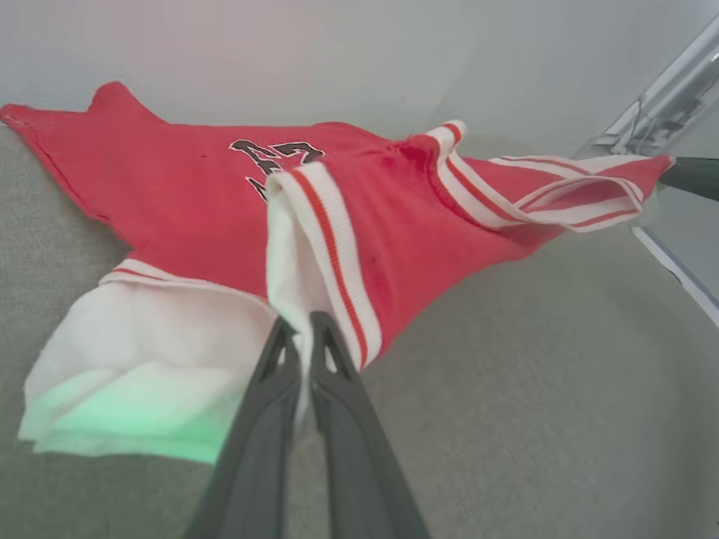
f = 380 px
How much distance separates the camera from pixel (689, 504)?
Pixel (689, 504) sits 298 millimeters from the camera.

Between pixel (585, 514) and pixel (534, 289), which is at greater depth?
Of pixel (585, 514) and pixel (534, 289), the one sitting further away is pixel (534, 289).

Of the two, pixel (173, 475) and pixel (635, 373), which one is farther back?
Of the pair pixel (173, 475) and pixel (635, 373), the one farther out is pixel (635, 373).

distance from camera to pixel (431, 503)?
Seen from the camera, pixel (431, 503) lies at a depth of 199 millimeters.

Say the depth of pixel (558, 308).
Looking through the camera, pixel (558, 308) is about 357 millimeters away.

If you stretched a string from pixel (689, 504) straight to pixel (635, 373), how long would it be?
The vector from pixel (689, 504) to pixel (635, 373) has a length of 101 millimeters.

